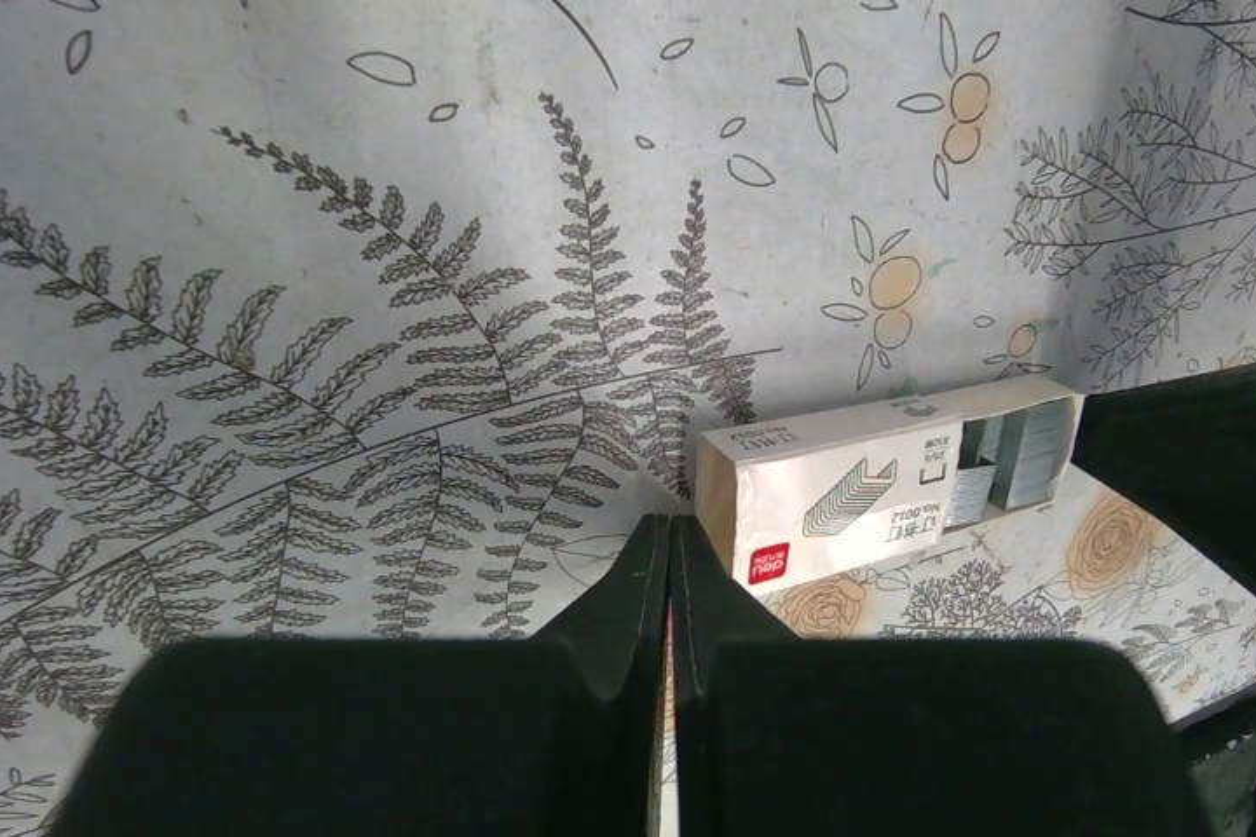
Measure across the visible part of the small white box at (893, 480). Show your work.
True span ≈ 3.3 cm
Opposite edges: (880, 401), (906, 551)
Span in pixels = √((906 − 880)² + (551 − 401)²) = 152 px
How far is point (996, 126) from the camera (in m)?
0.147
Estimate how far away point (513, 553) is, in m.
0.141
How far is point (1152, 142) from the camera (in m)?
0.166
